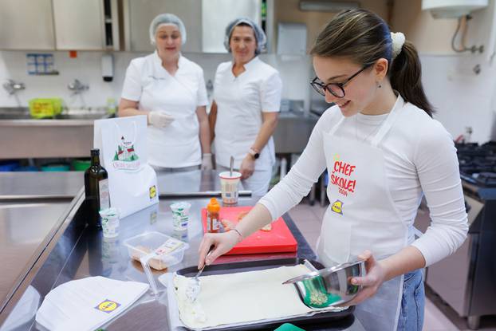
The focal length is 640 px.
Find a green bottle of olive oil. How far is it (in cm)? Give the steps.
Position in the image: (96, 190)
Endpoints: (96, 148), (96, 226)
Size in pixels = 226 - 148 = 78 px
Actual size ≈ 22.5 cm
Distance from the camera = focal length * actual size / size in pixels = 640 * 22.5 / 78 = 184.6 cm
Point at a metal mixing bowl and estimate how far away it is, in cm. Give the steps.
Position in the image: (329, 285)
Endpoints: (298, 293), (364, 274)
Size in pixels = sqrt((364 - 298)^2 + (293 - 274)^2) = 69 px
Actual size ≈ 14.5 cm
Distance from the camera = focal length * actual size / size in pixels = 640 * 14.5 / 69 = 134.5 cm
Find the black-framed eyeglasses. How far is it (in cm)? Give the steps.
Position in the image: (334, 86)
Endpoints: (316, 91), (371, 65)
Size in pixels = sqrt((371 - 316)^2 + (91 - 65)^2) = 61 px
Actual size ≈ 14.1 cm
Distance from the camera = focal length * actual size / size in pixels = 640 * 14.1 / 61 = 147.9 cm
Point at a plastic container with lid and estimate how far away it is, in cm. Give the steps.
Position in the image: (156, 249)
Endpoints: (124, 243), (183, 254)
Size in pixels = sqrt((183 - 124)^2 + (254 - 243)^2) = 60 px
Actual size ≈ 16.0 cm
Distance from the camera = focal length * actual size / size in pixels = 640 * 16.0 / 60 = 170.7 cm
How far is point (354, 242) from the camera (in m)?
1.605
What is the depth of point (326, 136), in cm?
166.0
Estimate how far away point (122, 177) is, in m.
1.920
